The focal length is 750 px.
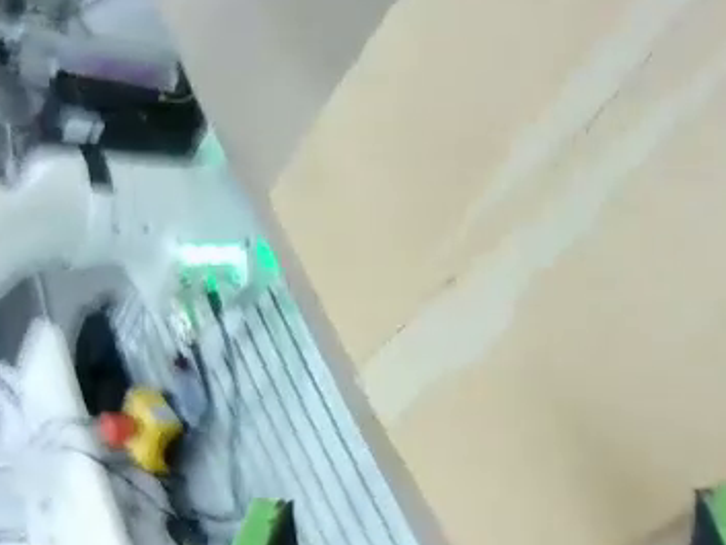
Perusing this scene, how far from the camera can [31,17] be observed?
198.2 cm

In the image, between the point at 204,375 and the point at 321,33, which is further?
the point at 204,375

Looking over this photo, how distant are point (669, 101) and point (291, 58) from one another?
0.38 meters

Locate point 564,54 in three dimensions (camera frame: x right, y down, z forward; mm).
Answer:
(76, -84, 270)

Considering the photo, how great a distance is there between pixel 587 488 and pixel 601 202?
10.5cm

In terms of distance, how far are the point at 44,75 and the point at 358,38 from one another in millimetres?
1871

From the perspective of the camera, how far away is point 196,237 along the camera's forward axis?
2.471ft

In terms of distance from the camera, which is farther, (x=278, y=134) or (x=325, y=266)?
(x=278, y=134)

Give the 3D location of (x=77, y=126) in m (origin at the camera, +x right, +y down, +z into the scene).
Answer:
(-0.800, -0.401, 1.938)

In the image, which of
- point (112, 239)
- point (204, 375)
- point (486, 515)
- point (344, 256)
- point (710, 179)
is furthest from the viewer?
point (204, 375)

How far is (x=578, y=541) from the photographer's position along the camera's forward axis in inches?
10.05

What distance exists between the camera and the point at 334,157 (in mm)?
363

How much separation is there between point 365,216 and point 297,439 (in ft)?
1.49

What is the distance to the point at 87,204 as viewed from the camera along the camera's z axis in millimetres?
670

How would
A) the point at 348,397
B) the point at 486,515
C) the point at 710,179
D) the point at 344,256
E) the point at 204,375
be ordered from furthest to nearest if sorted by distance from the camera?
the point at 204,375 > the point at 348,397 > the point at 344,256 > the point at 486,515 > the point at 710,179

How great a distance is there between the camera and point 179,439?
890 mm

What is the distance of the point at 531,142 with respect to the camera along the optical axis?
27.9 cm

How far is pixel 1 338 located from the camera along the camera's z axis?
3.19 meters

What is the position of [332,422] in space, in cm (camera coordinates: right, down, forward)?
(-3.2, 14.5, 71.3)

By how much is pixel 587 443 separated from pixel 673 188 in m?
0.10

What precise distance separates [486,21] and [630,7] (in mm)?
68

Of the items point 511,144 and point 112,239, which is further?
point 112,239

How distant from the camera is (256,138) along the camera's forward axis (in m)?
0.59
